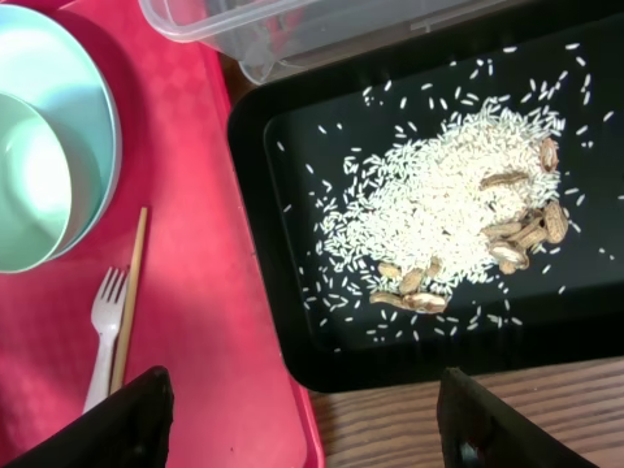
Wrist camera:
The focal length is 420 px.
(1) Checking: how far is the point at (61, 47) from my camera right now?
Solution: 0.286 m
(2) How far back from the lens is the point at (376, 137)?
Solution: 0.265 m
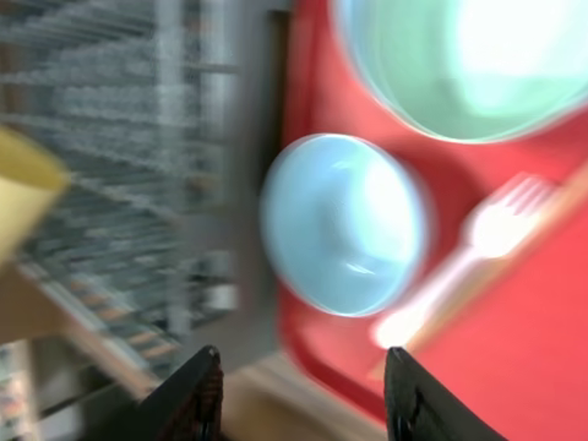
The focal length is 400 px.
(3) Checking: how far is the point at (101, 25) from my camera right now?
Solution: 0.447 m
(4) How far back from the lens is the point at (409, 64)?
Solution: 0.245 m
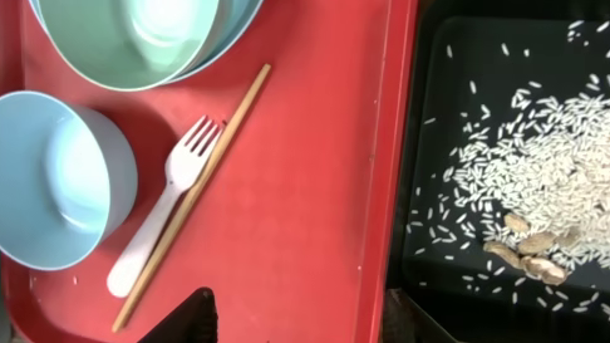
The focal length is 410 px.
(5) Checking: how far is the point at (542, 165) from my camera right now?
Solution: 0.232 m
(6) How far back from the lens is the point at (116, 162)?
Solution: 0.258 m
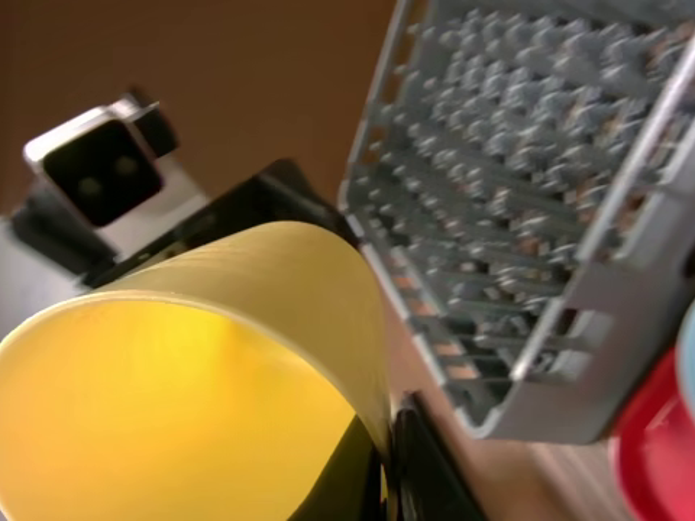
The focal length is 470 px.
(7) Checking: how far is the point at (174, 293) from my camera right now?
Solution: 0.080 m
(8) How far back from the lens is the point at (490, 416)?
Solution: 0.333 m
